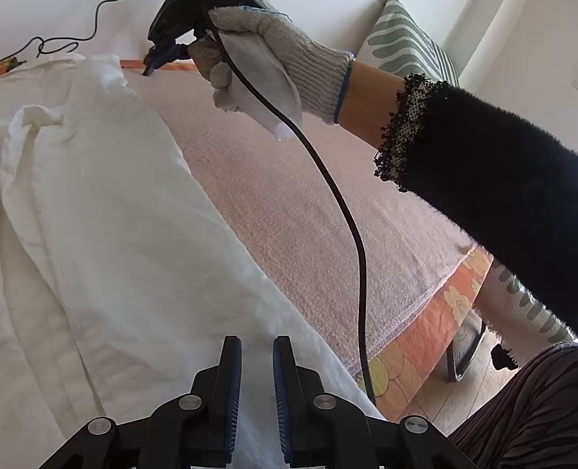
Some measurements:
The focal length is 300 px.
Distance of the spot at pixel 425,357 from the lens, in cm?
19.6 centimetres
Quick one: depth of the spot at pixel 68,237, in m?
0.124 metres
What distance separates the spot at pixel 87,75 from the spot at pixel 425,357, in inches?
17.0 inches
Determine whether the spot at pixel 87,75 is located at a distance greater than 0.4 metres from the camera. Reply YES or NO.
NO
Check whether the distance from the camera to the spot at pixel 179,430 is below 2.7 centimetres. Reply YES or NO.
NO
